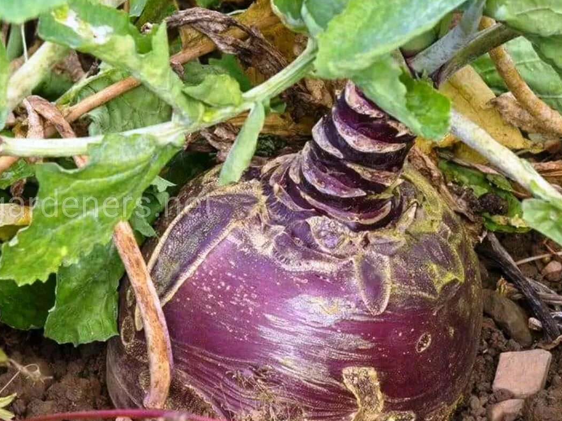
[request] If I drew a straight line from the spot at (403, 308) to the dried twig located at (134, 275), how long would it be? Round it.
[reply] 4 inches
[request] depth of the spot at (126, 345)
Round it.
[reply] 24 inches
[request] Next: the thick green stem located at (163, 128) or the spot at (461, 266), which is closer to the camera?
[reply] the thick green stem located at (163, 128)
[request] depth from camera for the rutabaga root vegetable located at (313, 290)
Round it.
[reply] 22 inches
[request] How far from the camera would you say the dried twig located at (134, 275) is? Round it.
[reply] 22 inches
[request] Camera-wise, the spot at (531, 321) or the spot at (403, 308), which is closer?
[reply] the spot at (403, 308)
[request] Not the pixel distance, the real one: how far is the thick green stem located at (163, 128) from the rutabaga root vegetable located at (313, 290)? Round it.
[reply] 4 inches
